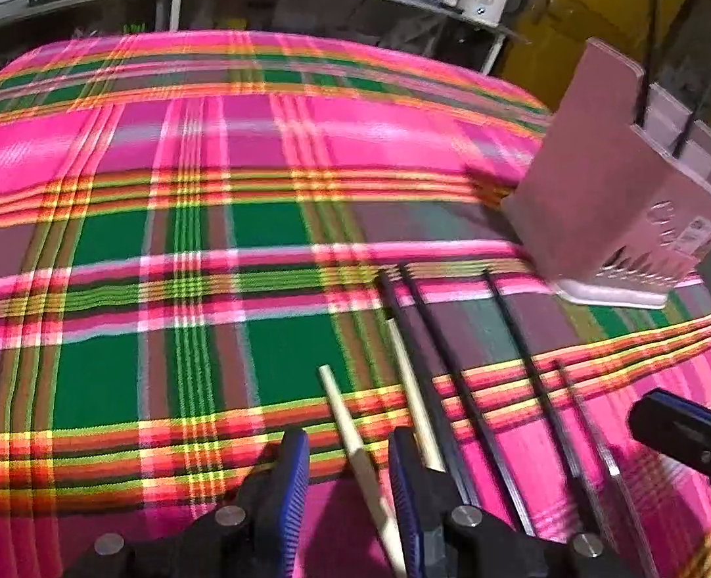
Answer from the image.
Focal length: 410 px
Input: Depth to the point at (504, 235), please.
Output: 24.6 centimeters
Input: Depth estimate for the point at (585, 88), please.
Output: 19.3 centimeters
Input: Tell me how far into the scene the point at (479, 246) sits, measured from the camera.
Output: 23.0 centimeters
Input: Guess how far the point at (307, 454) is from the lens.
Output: 11.2 centimeters
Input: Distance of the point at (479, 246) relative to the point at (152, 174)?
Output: 19.3 centimeters
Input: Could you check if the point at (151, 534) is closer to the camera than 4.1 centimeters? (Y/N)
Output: N
